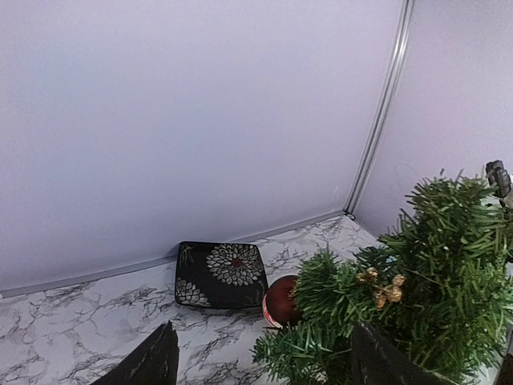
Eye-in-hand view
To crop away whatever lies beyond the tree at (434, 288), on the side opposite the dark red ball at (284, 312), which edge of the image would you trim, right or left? right
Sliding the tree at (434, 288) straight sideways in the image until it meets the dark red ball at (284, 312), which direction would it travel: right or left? left
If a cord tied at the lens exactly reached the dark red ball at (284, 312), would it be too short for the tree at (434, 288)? no
